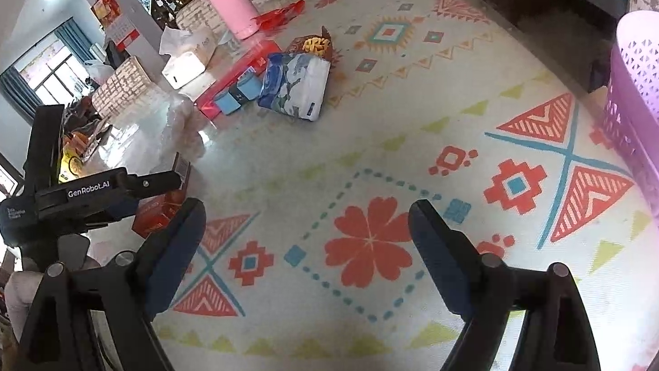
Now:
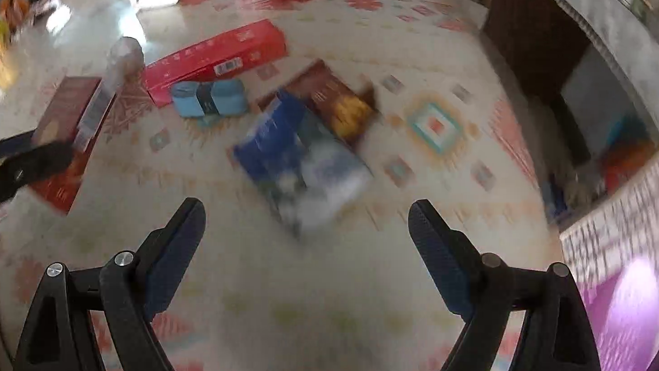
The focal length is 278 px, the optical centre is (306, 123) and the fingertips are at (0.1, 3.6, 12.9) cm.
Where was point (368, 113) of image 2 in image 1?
[326, 42]
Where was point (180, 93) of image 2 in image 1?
[220, 96]
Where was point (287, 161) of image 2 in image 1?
[280, 81]
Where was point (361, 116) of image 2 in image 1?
[321, 44]
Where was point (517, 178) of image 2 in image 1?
[467, 25]
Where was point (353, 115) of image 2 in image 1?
[315, 45]
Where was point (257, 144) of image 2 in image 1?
[265, 88]
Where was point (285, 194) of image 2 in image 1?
[284, 97]
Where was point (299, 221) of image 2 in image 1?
[296, 106]
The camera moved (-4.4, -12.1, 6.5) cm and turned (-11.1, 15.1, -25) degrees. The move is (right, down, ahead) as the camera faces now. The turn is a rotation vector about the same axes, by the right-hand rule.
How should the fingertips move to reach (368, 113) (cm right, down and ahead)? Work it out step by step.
Same point in image 1: (326, 42)
Lens distortion: small
Without the rotation = (326, 42) rotated by (11.1, -15.1, 25) degrees = (300, -18)
Parallax in y = -18 - 113 = -131 px
Pixels from centre = -18 - 123 = -141 px
Depth = (focal length × move down - pixels from centre × move ahead) / parallax = (278 × (-12.1) - (-141) × 6.5) / (-131) = (-3363.8 - (-916.5)) / (-131) = -2447.3 / (-131) = 18.7 cm
Right of the camera = (x - centre x) × depth / focal length = (368 - 306) × 18.7 / 278 = 4.2 cm
Down from the camera = (y - centre y) × depth / focal length = (113 - 123) × 18.7 / 278 = -0.7 cm
From the fingertips = (right, down, depth) - fingertips = (4.2, -0.7, 18.7) - (0.1, 3.6, 12.9) = (4.1, -4.3, 5.8) cm
Would the fingertips close on that exact spot? no
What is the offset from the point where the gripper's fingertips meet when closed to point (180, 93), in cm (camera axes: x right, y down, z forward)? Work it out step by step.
Same point in image 1: (220, 96)
Lens distortion: small
Without the rotation = (220, 96) rotated by (11.1, -15.1, 25) degrees = (162, -24)
Parallax in y = -24 - 93 = -117 px
Pixels from centre = -24 - 123 = -147 px
Depth = (focal length × move down - pixels from centre × move ahead) / parallax = (278 × (-12.1) - (-147) × 6.5) / (-117) = (-3363.8 - (-955.5)) / (-117) = -2408.3 / (-117) = 20.6 cm
Right of the camera ≈ -10.1 cm
Down from the camera ≈ -2.4 cm
From the fingertips = (right, down, depth) - fingertips = (-10.1, -2.4, 20.6) - (0.1, 3.6, 12.9) = (-10.2, -6.0, 7.7) cm
Would the fingertips close on that exact spot? no
